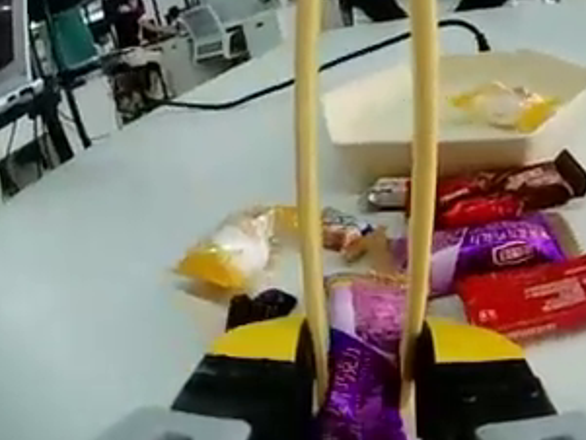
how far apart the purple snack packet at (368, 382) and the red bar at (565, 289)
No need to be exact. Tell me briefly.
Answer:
Looks like 3 inches.
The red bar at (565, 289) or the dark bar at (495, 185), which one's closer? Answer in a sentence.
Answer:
The red bar is closest.
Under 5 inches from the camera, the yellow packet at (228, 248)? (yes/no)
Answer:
No
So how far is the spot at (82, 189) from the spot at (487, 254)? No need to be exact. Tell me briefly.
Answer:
Approximately 16 inches.
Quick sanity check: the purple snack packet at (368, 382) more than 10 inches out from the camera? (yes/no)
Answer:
No
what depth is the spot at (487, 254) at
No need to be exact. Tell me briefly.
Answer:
Looks like 6 inches.
